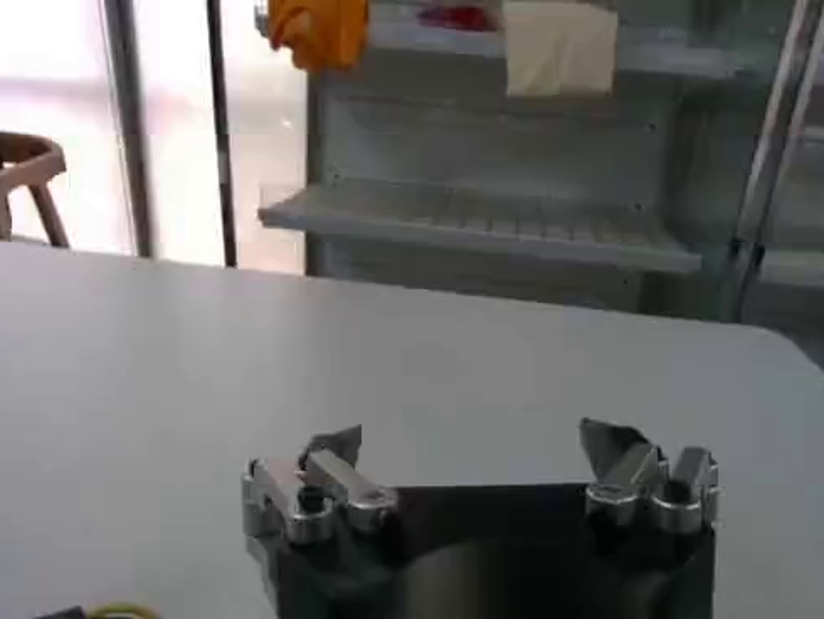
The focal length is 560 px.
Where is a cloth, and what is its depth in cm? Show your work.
Pixel: (559, 32)
Edge pixels: (507, 49), (614, 49)
Apparent span = 614 - 507 = 107 px
True span ~ 19.1 cm
Distance from the camera = focal length * true span / apparent span = 560 * 19.1 / 107 = 100.0 cm
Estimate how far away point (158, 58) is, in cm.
167.1
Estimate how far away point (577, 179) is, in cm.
142.9
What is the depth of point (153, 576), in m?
0.24
